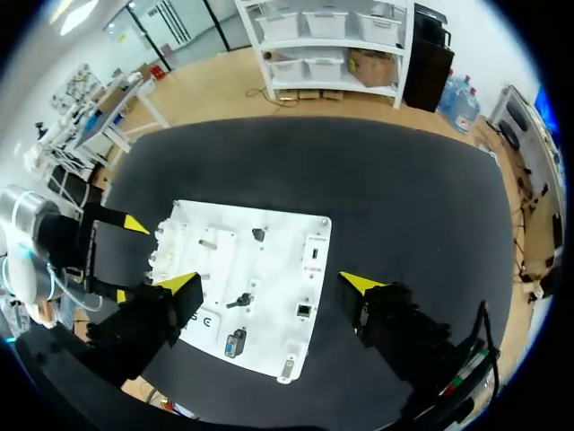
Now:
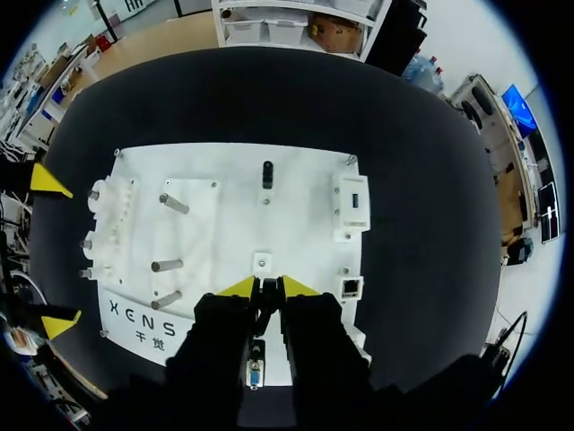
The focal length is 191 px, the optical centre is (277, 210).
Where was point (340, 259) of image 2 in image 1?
[305, 290]
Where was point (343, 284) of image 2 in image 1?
[298, 307]
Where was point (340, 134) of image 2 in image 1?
[323, 199]
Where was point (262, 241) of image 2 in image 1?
[256, 272]
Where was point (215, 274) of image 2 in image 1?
[227, 287]
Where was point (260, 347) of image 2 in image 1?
[241, 334]
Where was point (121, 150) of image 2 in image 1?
[178, 201]
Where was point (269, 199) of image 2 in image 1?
[263, 247]
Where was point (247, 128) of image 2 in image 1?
[258, 196]
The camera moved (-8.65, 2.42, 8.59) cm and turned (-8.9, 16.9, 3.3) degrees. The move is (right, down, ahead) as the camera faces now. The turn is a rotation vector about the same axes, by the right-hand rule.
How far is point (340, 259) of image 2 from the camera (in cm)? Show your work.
In image 1: (305, 290)
Lens distortion: too large to triangulate
Depth ≈ 15.8 cm
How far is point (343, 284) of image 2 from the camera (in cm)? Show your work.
In image 1: (298, 307)
Lens distortion: too large to triangulate
Depth ≈ 14.1 cm
